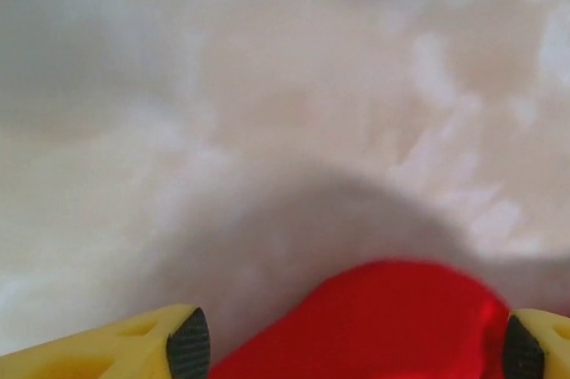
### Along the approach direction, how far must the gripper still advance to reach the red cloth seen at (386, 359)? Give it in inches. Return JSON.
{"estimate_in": 0.9}

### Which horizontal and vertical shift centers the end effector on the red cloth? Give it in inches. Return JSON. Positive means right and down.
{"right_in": 0.3, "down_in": 1.3}

